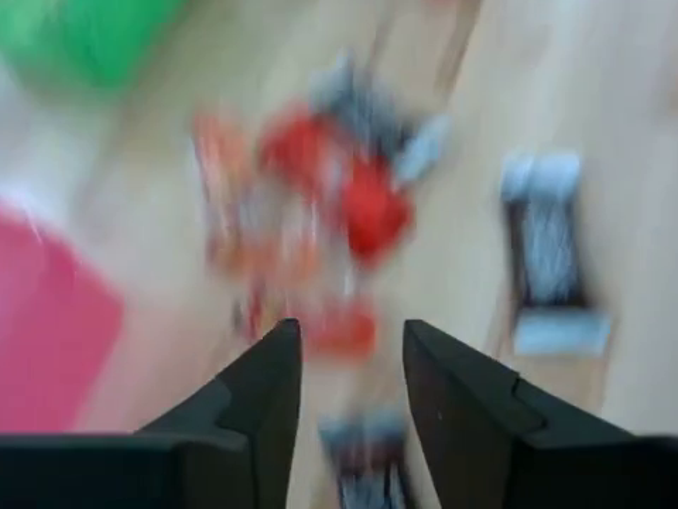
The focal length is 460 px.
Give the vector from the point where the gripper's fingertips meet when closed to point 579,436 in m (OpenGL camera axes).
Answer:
(0.027, -0.003, 0.051)

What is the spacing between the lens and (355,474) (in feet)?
0.546

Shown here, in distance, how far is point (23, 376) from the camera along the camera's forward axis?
200 mm

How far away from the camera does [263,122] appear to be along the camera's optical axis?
0.780 feet

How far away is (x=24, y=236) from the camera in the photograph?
9.07 inches

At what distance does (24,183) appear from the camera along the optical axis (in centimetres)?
24.5

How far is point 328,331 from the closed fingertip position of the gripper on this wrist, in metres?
0.079

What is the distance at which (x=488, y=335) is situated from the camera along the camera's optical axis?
0.182 metres

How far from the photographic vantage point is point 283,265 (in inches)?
7.98

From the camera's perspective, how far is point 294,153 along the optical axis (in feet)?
0.684

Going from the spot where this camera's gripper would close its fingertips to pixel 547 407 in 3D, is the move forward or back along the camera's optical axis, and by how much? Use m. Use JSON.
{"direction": "back", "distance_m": 0.043}

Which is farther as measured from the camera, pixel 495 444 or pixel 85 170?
pixel 85 170

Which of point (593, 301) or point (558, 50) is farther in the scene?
point (558, 50)

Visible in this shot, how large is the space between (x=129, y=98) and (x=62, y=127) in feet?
0.141

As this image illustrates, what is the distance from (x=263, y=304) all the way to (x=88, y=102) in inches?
6.83

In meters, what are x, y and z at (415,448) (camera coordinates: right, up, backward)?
(0.028, -0.072, -0.169)

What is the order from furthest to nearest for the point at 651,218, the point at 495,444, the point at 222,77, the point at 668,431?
the point at 222,77
the point at 651,218
the point at 668,431
the point at 495,444

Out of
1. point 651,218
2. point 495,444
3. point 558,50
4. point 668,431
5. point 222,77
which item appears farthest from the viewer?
point 222,77

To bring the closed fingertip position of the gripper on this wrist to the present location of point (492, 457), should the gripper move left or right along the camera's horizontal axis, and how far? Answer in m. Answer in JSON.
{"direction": "right", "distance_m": 0.018}

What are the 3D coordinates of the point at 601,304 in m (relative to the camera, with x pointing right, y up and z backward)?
(0.100, -0.019, -0.181)

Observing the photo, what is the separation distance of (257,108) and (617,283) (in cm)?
18.6

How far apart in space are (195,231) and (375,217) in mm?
87

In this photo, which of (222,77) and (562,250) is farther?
(222,77)

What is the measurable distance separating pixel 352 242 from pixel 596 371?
0.104 metres

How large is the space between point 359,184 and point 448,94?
0.071m

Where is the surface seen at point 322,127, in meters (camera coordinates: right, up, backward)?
(-0.008, 0.061, -0.222)

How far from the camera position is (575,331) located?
0.575ft
